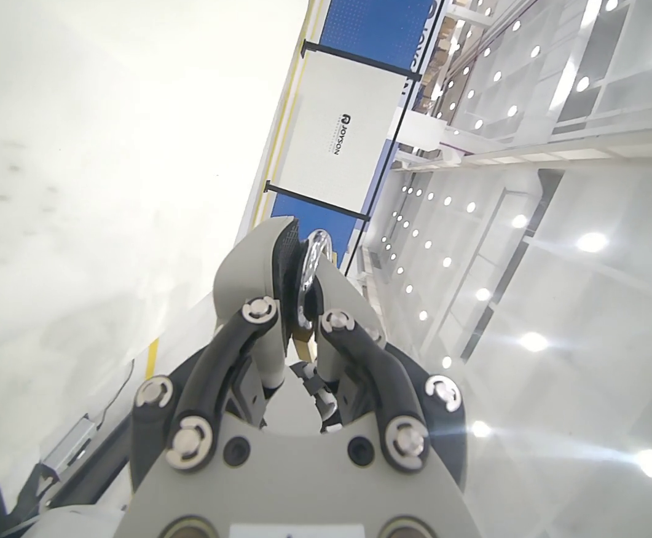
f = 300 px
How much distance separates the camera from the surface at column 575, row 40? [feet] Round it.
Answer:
17 feet.
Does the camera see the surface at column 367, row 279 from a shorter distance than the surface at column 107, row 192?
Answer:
Nope.
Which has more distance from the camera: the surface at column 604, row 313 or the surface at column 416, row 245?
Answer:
The surface at column 416, row 245.
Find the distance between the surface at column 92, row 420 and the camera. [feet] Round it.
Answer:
5 feet.
